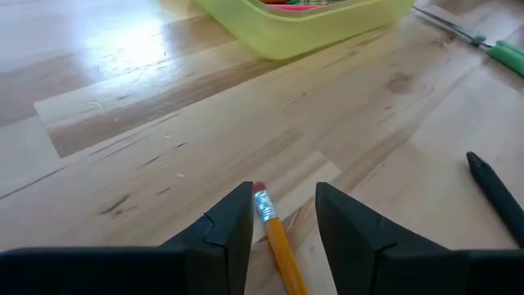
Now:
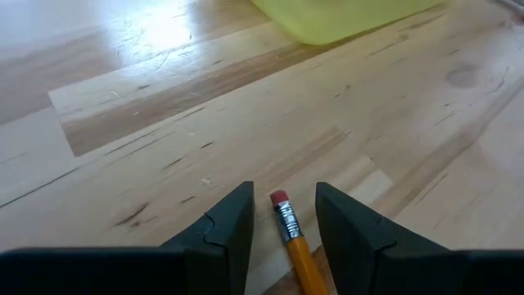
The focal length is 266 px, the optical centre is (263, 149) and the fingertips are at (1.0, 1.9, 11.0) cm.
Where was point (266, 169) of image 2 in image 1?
[233, 163]
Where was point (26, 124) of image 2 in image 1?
[13, 131]
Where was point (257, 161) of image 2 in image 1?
[225, 157]
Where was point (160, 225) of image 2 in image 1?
[141, 212]
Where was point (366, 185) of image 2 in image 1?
[318, 174]
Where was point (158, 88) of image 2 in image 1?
[136, 99]
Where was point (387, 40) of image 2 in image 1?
[339, 55]
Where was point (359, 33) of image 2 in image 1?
[314, 49]
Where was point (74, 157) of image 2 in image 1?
[60, 159]
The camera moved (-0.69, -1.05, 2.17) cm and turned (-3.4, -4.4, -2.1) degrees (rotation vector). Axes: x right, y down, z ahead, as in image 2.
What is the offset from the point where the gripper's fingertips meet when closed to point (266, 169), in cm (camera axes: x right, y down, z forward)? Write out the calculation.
Same point in image 1: (233, 163)
Lens distortion: small
Corrected for the turn = (233, 163) rotated by (3.4, 4.4, 2.1) degrees = (253, 146)
Disparity in y = 146 - 169 = -23 px
Pixels from centre = 146 - 149 = -3 px
Depth = (focal length · move down - pixels from centre · move ahead) / disparity = (266 · (-1.05) - (-3) · 2.17) / (-23) = (-279.3 - (-6.51)) / (-23) = -272.79 / (-23) = 11.9 cm
Right of the camera = (x - centre x) · depth / focal length = (266 - 263) · 11.9 / 266 = 0.1 cm
Down from the camera = (y - centre y) · depth / focal length = (169 - 149) · 11.9 / 266 = 0.9 cm
Offset = (right, down, depth) - fingertips = (0.1, 0.9, 11.9) - (1.0, 1.9, 11.0) = (-0.9, -1.0, 0.9) cm
Is that point where the fingertips would close? maybe
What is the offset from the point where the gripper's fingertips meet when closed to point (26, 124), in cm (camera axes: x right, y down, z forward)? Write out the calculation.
Same point in image 1: (13, 131)
Lens distortion: small
Corrected for the turn = (13, 131) rotated by (3.4, 4.4, 2.1) degrees = (49, 108)
Disparity in x = 49 - 26 = 23 px
Pixels from centre = 49 - 263 = -214 px
Depth = (focal length · move right - pixels from centre · move ahead) / disparity = (266 · (-0.69) - (-214) · 2.17) / 23 = (-183.54 - (-464.38)) / 23 = 280.84 / 23 = 12.2 cm
Right of the camera = (x - centre x) · depth / focal length = (26 - 263) · 12.2 / 266 = -10.9 cm
Down from the camera = (y - centre y) · depth / focal length = (124 - 149) · 12.2 / 266 = -1.1 cm
Offset = (right, down, depth) - fingertips = (-10.9, -1.1, 12.2) - (1.0, 1.9, 11.0) = (-11.9, -3.0, 1.2) cm
Is that point where the fingertips would close? no
